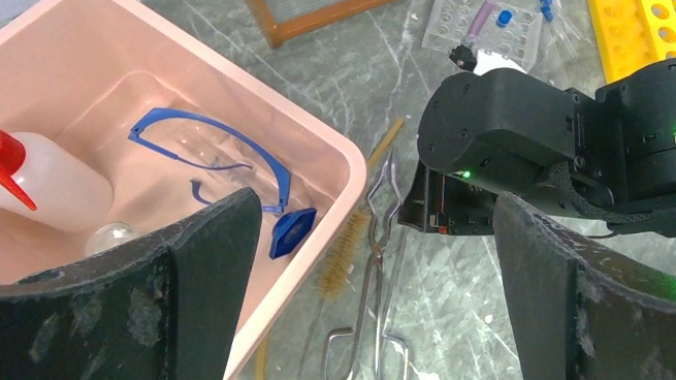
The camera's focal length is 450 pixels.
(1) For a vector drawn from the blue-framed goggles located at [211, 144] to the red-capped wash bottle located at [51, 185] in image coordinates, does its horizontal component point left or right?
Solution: left
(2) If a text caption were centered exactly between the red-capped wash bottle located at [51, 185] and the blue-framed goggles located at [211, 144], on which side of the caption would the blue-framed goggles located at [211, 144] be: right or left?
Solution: right
